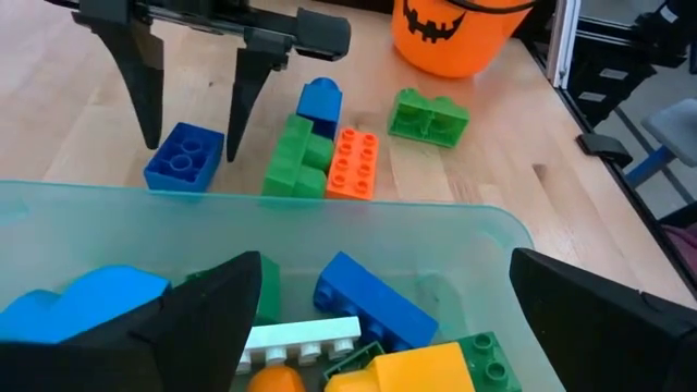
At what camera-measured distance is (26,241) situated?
0.154 meters

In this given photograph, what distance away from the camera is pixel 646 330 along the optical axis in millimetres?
62

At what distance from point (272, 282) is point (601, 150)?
356mm

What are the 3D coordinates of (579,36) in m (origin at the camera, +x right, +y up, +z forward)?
(0.321, 0.230, 0.490)

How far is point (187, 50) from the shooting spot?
0.322 m

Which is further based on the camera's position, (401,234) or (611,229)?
(611,229)

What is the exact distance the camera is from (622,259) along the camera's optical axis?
11.08 inches

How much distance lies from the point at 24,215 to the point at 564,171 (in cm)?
39.0

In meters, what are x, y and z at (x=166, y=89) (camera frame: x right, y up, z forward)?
(-0.152, 0.090, 0.286)

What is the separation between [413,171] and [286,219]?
0.465 ft

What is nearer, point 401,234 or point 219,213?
point 219,213

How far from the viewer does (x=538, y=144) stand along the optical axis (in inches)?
13.83

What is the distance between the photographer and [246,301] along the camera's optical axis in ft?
0.312

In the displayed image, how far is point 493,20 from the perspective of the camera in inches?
12.33

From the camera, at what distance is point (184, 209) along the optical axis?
16.4cm

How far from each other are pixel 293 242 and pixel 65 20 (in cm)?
31.1

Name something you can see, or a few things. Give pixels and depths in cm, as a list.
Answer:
- orange brick (353, 163): 25.3 cm

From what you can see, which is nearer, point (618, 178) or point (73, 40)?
point (73, 40)
